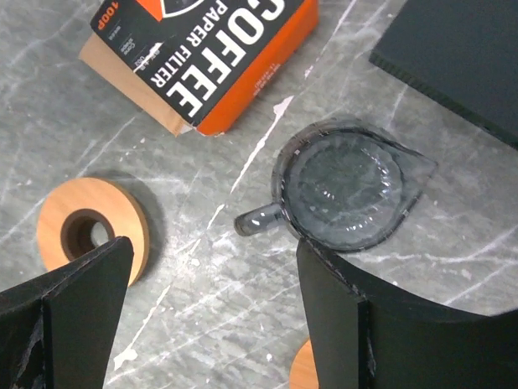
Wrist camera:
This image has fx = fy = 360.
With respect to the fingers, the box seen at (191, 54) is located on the left.
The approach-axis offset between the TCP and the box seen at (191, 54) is eighteen centimetres.
